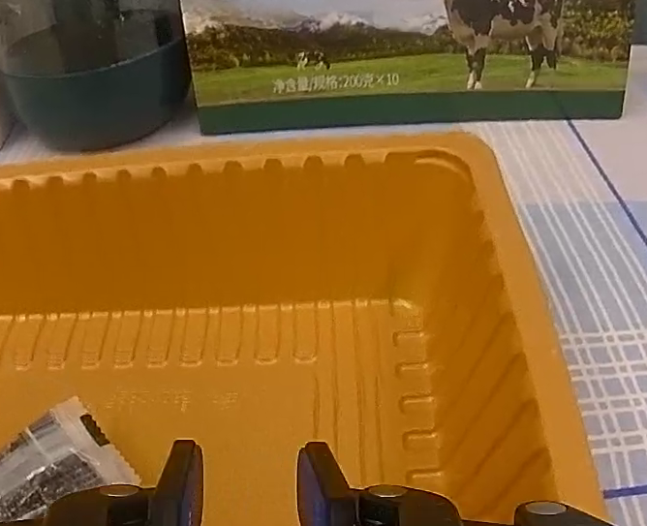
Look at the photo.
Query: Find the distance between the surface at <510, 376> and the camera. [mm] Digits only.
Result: 203
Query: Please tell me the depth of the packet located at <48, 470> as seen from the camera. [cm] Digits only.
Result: 21.8
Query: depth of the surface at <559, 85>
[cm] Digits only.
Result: 42.3
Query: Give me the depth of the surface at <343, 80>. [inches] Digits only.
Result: 16.6
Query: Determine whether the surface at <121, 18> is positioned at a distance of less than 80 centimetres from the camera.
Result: yes
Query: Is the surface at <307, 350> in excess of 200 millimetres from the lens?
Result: yes
